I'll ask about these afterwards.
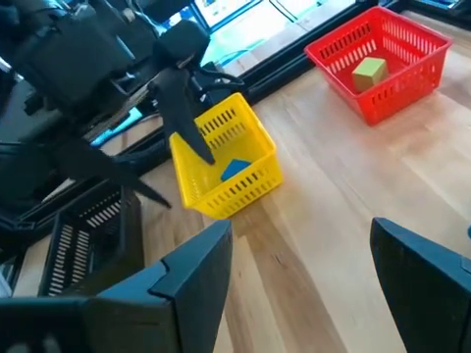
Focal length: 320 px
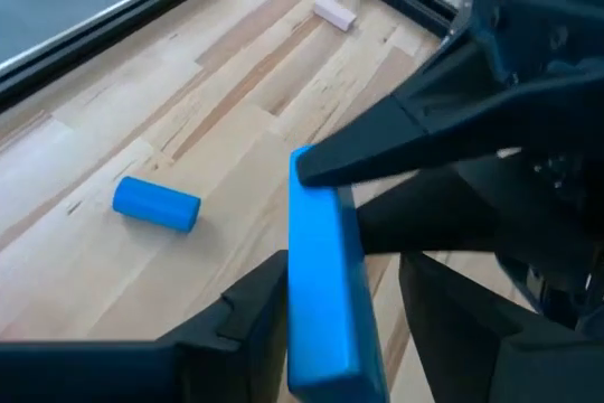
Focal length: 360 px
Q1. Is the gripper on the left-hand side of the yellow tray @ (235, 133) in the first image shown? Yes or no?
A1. no

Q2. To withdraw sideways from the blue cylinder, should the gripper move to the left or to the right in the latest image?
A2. right

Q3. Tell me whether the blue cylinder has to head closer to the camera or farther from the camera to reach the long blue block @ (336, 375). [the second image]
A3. closer

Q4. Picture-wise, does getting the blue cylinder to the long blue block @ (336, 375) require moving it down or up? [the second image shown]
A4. down

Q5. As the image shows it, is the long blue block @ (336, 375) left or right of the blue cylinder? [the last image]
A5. right

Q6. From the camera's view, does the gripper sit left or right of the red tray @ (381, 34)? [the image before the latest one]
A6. left

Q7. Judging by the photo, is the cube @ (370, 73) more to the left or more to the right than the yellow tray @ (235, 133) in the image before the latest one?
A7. right

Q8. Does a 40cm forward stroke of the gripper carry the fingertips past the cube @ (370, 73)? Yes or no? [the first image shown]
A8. yes

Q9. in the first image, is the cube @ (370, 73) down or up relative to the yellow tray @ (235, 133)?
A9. up

